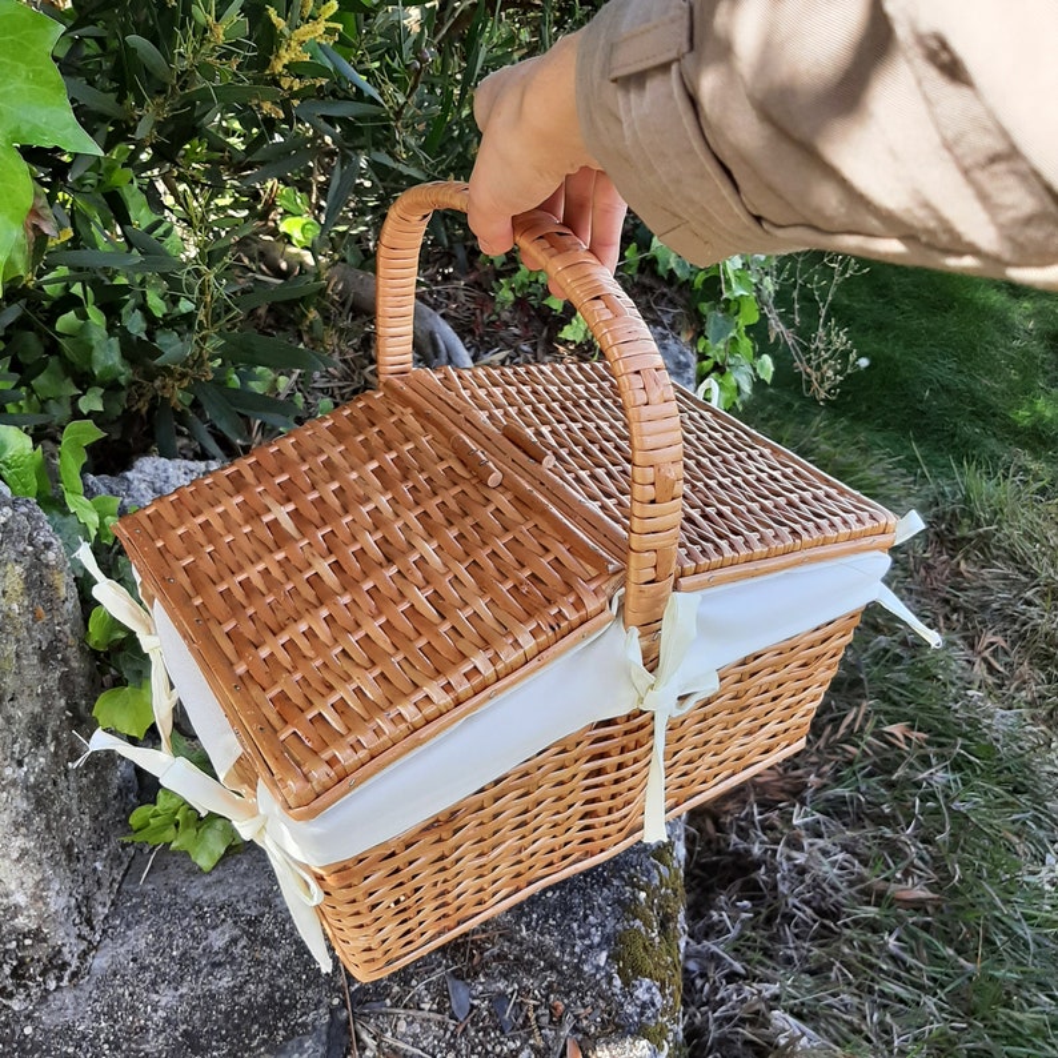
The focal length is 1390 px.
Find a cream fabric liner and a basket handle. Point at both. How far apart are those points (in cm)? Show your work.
Cream fabric liner: at (548, 701), depth ≈ 65.9 cm
Basket handle: at (616, 349), depth ≈ 62.5 cm
Offset across the image ≈ 16.5 cm
Depth offset = 65.9 − 62.5 = 3.4 cm
Distance = √(offset across the image² + depth offset²) = √(16.5² + 3.4²) = 16.8 cm
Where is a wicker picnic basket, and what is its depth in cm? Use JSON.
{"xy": [491, 605], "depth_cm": 66.6}
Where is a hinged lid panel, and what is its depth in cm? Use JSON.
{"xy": [361, 589], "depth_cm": 68.4}
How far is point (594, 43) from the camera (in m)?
0.564
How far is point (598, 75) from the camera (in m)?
0.562
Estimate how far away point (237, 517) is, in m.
0.740
